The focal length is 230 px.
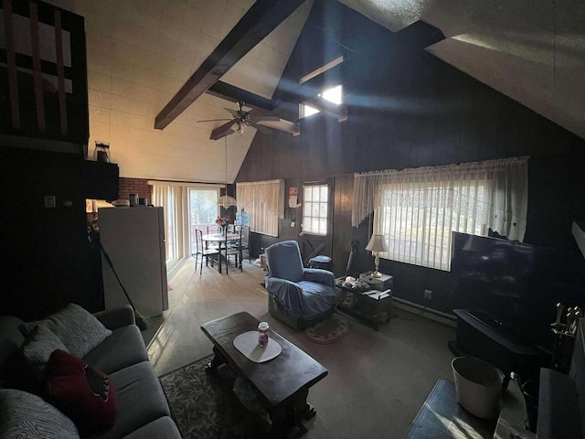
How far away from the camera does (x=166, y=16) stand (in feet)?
9.68

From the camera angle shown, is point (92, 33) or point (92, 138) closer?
point (92, 33)

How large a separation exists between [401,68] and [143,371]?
4338 millimetres

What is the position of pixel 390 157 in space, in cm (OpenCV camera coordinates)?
(145, -91, 335)

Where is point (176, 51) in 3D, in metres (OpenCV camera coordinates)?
(-1.71, -2.48, 3.37)

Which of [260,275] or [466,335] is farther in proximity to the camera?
[260,275]

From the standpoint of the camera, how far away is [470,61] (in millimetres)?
2191

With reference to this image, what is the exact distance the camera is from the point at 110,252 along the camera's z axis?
2828 mm

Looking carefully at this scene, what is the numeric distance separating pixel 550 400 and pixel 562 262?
1.09 metres

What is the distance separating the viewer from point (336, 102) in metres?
3.87

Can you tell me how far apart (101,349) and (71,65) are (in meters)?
2.38

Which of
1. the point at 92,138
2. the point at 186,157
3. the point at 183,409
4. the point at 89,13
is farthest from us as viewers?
the point at 186,157

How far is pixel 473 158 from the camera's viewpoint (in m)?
2.66

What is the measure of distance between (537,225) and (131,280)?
471cm

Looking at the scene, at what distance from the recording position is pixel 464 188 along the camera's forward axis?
2732 mm

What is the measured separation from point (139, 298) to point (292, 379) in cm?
257

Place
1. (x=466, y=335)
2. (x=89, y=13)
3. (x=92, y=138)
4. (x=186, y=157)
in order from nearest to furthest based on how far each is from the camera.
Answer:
1. (x=466, y=335)
2. (x=89, y=13)
3. (x=92, y=138)
4. (x=186, y=157)

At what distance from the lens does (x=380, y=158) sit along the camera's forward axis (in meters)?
3.46

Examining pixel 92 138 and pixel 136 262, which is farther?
pixel 92 138

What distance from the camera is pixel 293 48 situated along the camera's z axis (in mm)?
4422

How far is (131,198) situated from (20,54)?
169 centimetres

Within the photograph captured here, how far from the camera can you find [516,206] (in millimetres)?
2404

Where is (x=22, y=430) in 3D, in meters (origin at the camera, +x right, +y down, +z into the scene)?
(-0.93, 0.73, 0.78)
